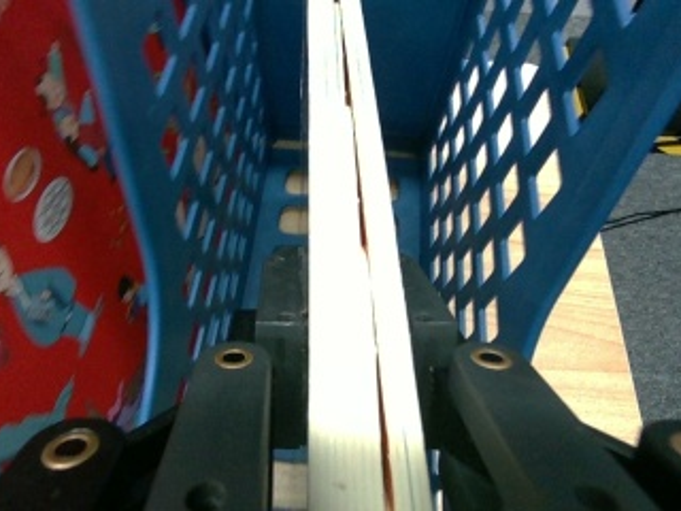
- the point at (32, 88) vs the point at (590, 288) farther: The point at (590, 288)
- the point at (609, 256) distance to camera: 0.944 meters
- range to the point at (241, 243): 0.192 meters
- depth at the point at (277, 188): 0.238 meters
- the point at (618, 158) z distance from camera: 0.075 meters
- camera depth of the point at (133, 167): 0.080 meters
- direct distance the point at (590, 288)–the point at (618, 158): 0.172 meters
